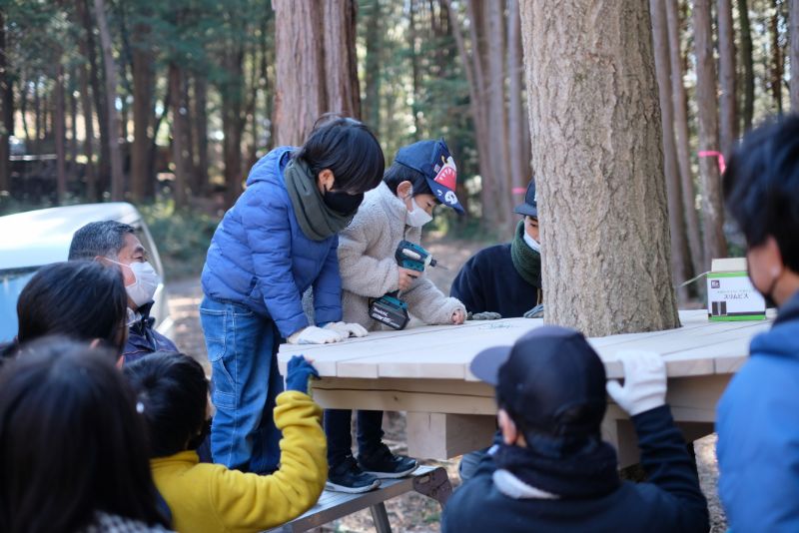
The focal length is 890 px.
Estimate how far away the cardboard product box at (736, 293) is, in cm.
353.9
